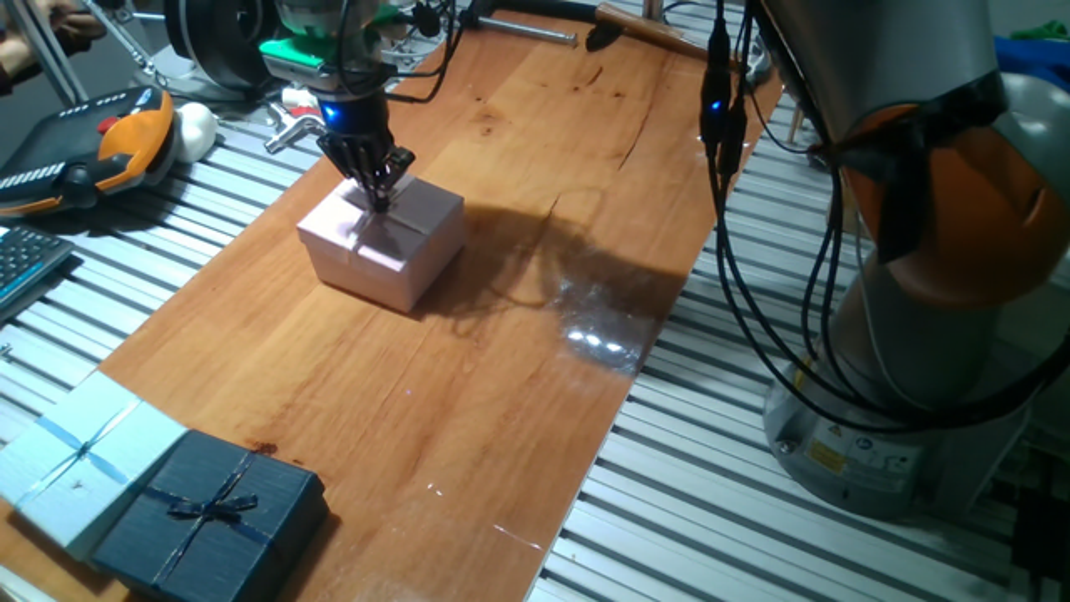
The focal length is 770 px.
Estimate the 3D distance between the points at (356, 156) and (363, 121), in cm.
7.3
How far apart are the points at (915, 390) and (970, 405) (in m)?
0.06
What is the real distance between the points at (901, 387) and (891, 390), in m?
0.009
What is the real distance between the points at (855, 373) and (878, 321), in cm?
5.0
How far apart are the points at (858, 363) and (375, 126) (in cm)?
55.5
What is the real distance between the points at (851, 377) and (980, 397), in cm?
10.6
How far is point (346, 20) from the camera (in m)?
0.76
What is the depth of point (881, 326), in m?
0.67
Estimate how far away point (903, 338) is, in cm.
66.1
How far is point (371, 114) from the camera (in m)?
0.85
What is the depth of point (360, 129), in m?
0.85
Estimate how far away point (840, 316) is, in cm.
69.9
